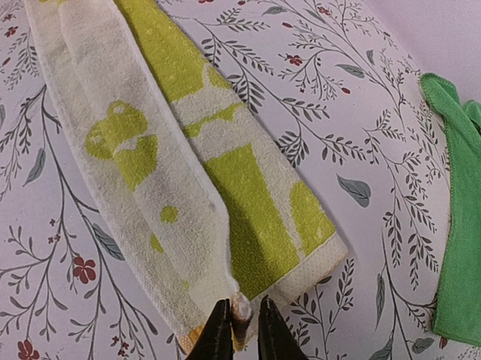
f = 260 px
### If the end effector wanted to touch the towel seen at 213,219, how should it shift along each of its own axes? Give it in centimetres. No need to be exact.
2 centimeters left, 1 centimeter up, 5 centimeters forward

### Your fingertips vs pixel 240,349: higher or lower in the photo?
higher

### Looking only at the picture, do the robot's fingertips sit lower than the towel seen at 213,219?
yes

